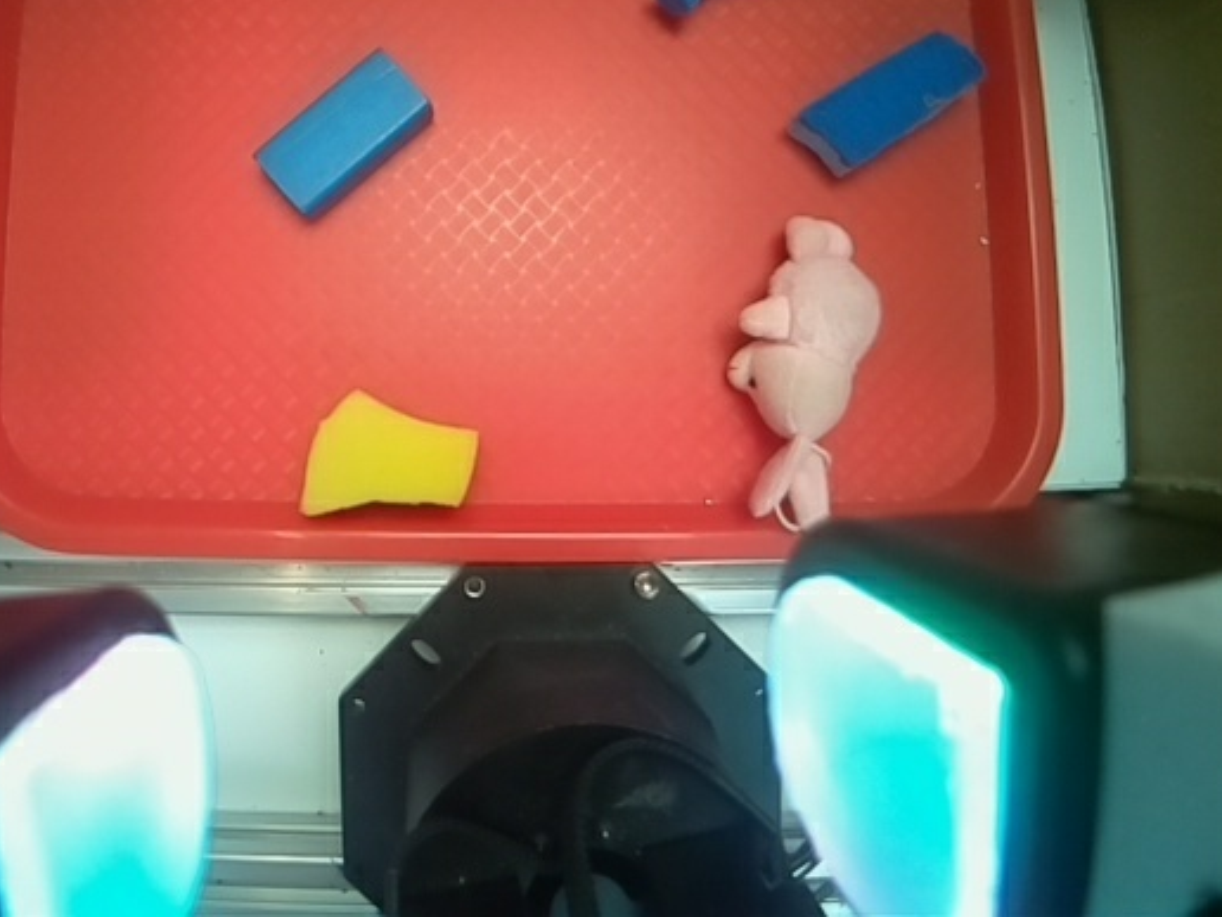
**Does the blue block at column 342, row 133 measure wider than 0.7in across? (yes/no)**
yes

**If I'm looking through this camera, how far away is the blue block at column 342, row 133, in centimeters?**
28.5cm

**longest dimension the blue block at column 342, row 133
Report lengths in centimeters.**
6.3cm

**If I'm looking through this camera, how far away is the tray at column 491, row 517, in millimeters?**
279mm

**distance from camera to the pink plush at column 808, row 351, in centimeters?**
26.1cm

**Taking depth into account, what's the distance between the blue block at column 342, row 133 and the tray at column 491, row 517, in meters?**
0.150m

